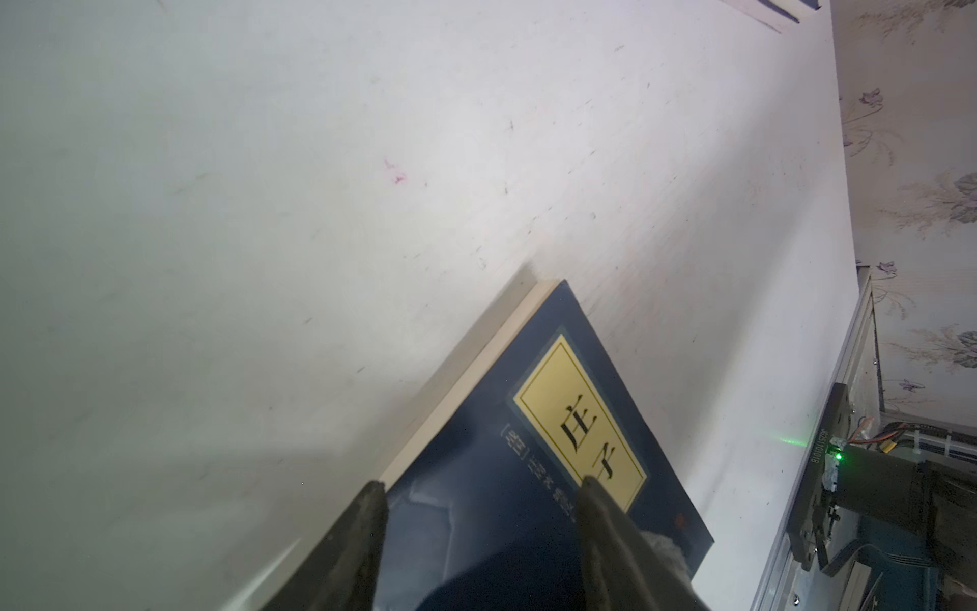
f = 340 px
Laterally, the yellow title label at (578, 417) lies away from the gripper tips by 3.6 centimeters right.
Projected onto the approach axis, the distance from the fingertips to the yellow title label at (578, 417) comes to 3.7 centimeters.
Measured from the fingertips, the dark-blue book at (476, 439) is 1.6 centimeters away.
